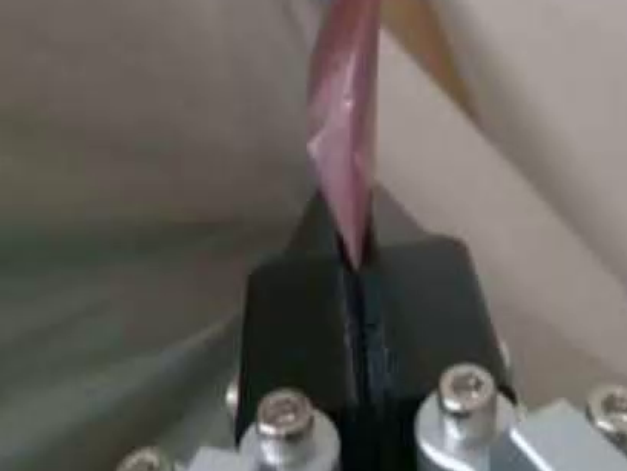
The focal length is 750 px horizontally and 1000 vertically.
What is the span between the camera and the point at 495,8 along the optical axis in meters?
0.673

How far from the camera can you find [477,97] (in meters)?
0.712

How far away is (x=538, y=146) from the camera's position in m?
0.720

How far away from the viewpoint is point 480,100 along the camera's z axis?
28.08 inches

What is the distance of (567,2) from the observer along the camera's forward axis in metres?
0.652

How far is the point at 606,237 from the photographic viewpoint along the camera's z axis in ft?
2.429

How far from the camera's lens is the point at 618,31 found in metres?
0.651
